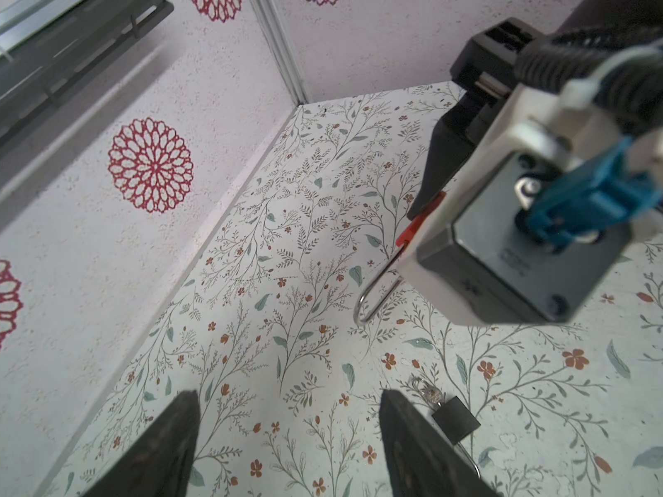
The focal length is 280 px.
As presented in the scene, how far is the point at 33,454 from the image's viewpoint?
0.396 m

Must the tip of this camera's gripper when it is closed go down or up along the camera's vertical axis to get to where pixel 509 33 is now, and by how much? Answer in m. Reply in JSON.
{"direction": "up", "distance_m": 0.149}

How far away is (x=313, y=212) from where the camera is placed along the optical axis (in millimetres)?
529

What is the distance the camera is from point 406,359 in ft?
1.123

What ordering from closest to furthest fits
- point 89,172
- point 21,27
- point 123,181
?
point 21,27
point 89,172
point 123,181

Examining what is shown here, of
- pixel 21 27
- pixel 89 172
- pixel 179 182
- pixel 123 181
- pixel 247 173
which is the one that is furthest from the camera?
pixel 247 173

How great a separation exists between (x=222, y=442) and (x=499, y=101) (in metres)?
0.424

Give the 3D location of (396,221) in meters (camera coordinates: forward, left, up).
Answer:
(0.457, -0.096, 0.040)

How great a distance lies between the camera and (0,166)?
1.062 feet

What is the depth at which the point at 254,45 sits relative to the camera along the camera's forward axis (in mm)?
678

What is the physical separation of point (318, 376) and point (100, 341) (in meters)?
0.427

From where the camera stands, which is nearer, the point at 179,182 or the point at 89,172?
the point at 89,172

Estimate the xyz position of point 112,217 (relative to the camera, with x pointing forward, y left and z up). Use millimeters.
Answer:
(457, 403, 53)

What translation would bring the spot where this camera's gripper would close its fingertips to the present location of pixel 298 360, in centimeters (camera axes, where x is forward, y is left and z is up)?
(28.6, 3.3, -9.3)

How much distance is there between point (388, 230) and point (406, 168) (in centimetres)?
12.8

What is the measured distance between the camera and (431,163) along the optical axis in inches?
6.28

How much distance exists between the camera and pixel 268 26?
686 millimetres

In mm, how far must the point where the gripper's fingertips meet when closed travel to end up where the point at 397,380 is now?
270

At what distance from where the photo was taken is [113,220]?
1.504ft

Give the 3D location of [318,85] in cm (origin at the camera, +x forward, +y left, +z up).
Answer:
(79.8, 4.5, 43.7)

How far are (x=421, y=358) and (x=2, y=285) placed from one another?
0.587 m

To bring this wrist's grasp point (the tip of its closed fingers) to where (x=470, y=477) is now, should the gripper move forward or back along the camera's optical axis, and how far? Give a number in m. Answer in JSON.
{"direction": "back", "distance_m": 0.030}

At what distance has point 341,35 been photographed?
2.209 ft

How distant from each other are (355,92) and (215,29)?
1.232 ft

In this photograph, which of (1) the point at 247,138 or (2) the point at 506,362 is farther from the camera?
(1) the point at 247,138

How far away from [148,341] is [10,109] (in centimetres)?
38.6

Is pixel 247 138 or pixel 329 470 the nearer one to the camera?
pixel 329 470
